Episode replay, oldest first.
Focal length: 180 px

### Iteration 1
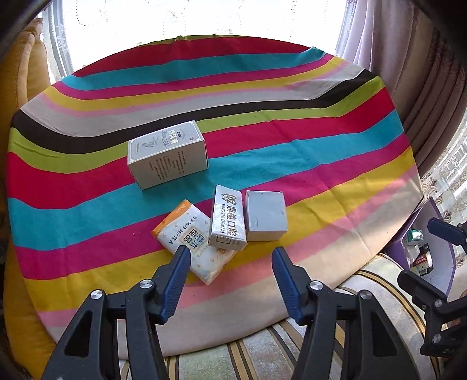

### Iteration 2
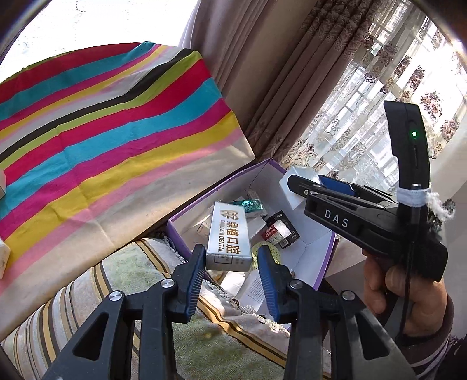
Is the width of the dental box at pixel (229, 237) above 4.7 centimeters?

No.

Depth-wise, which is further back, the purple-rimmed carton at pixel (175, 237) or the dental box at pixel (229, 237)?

The purple-rimmed carton.

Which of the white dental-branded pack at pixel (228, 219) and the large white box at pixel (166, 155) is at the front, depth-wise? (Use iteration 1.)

The white dental-branded pack.

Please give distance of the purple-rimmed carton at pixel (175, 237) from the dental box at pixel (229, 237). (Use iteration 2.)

13.2 centimeters.

